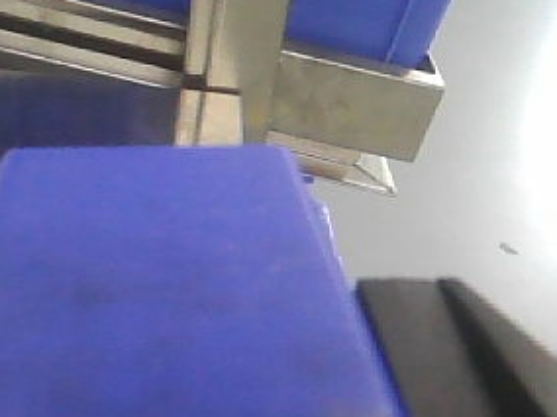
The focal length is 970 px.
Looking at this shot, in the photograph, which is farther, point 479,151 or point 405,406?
point 479,151

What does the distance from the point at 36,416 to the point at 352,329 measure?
1.15 inches

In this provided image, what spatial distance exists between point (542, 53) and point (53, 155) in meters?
2.657

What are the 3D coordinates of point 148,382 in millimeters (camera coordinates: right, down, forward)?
(-11, 15, 83)

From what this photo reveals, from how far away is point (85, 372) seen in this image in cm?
8.4

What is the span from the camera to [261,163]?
119mm

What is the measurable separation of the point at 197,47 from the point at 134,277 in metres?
0.565

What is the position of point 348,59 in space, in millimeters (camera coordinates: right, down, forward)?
(51, -108, 713)

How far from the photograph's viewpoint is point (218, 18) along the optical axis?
63.5 cm

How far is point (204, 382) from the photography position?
0.275 ft

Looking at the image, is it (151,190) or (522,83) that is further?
(522,83)

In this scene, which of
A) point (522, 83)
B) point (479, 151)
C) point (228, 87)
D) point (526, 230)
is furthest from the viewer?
point (522, 83)

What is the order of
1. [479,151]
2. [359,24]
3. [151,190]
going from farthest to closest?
[479,151] → [359,24] → [151,190]

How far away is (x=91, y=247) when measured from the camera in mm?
101

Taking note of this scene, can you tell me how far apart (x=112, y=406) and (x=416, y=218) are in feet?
6.107

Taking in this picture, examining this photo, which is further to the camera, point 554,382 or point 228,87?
point 228,87

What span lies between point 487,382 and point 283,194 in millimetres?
29

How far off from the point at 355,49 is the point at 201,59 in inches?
5.22

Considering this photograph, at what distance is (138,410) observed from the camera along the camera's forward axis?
0.080m

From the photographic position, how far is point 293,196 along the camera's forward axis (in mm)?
112

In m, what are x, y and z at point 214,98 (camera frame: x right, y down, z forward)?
(-0.042, -0.073, 0.652)

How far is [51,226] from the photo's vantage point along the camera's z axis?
0.344ft

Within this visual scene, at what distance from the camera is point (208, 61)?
653 millimetres
